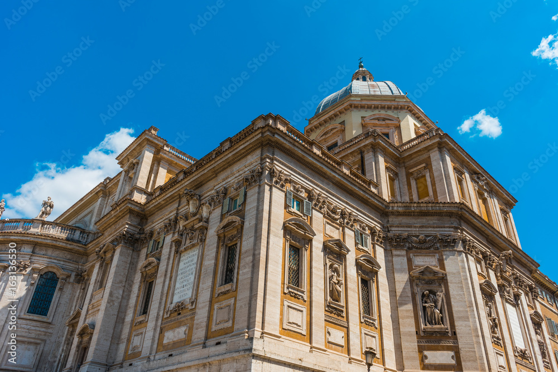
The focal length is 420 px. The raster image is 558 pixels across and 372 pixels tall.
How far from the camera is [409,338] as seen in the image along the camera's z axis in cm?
2005

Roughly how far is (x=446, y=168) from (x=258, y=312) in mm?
16343

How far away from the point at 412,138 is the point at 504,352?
1601cm

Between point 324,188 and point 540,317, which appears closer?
point 324,188

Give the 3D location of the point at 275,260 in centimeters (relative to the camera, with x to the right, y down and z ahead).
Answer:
(-12, 289, 1612)

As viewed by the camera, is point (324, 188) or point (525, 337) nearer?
point (324, 188)

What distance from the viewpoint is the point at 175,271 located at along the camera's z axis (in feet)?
65.3

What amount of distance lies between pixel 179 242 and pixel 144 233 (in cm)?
443

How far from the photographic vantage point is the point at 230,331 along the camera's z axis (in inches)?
595

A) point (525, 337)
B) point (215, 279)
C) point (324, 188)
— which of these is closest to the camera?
point (215, 279)

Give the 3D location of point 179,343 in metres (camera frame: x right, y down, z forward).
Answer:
(-4.08, 6.48, 17.16)

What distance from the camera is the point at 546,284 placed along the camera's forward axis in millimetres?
34719

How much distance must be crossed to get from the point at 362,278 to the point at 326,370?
19.0 ft

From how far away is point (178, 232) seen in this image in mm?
21188

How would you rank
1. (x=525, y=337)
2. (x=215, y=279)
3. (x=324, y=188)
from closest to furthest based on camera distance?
(x=215, y=279)
(x=324, y=188)
(x=525, y=337)

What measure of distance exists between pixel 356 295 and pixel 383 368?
131 inches

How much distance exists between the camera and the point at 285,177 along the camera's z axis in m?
18.4

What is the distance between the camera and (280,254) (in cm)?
1647

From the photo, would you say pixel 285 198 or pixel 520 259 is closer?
pixel 285 198

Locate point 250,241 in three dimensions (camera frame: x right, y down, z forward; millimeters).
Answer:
(-1135, 2203, 16453)

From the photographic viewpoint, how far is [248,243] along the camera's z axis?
16.5 m

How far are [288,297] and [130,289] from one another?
34.7 ft

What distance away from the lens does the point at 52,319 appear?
2719 cm
